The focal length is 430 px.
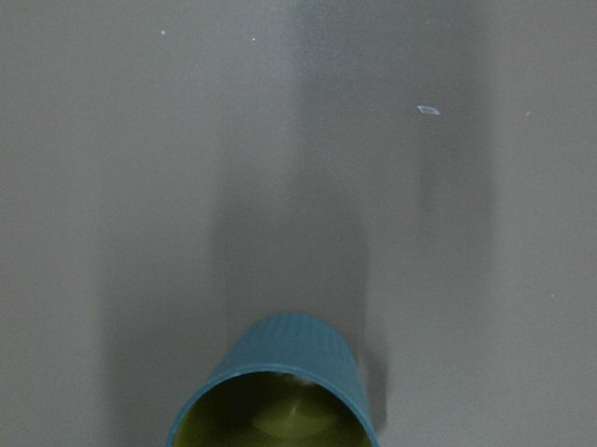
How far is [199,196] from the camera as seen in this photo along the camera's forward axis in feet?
0.826

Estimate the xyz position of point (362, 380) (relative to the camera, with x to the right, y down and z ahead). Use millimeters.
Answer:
(36, 92, 249)

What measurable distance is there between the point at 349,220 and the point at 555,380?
147mm

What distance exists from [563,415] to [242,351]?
0.188m

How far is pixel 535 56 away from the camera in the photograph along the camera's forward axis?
0.240 m

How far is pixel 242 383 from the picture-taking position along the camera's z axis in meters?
0.247

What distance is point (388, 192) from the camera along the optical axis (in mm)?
246

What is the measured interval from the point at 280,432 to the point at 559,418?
158 millimetres

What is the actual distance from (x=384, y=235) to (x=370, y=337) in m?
0.060

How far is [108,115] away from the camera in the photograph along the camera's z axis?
25.4 centimetres

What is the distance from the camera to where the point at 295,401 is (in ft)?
0.812

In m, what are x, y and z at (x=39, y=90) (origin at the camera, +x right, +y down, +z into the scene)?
(-0.155, -0.078, 0.256)

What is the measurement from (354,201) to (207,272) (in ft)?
0.310

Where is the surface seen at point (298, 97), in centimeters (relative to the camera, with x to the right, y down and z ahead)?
(0.0, -7.2, 24.8)

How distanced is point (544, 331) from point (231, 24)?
24.9 cm

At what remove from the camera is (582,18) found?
0.781 ft

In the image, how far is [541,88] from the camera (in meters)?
0.240

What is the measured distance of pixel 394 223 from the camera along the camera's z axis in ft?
0.806
